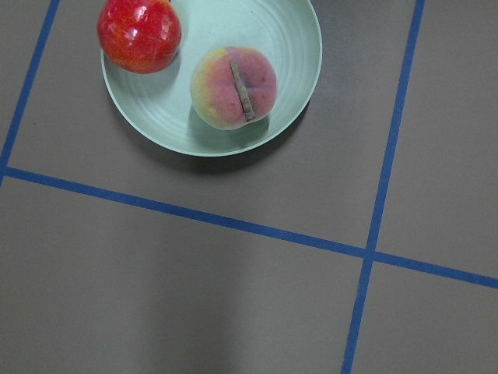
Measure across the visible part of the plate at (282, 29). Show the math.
Physical size ≈ 21.6 cm
Opposite edges: (104, 78), (317, 78)
Size in pixels = 317 − 104 = 213 px
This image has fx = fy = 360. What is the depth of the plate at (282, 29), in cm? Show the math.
Distance = focal length × physical size / size in pixels = 360 × 21.6 / 213 = 36.5 cm
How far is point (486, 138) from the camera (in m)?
0.391
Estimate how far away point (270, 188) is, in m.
0.386
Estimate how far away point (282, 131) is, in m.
0.392
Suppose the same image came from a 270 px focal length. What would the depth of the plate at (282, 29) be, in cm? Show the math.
Distance = focal length × physical size / size in pixels = 270 × 21.6 / 213 = 27.4 cm
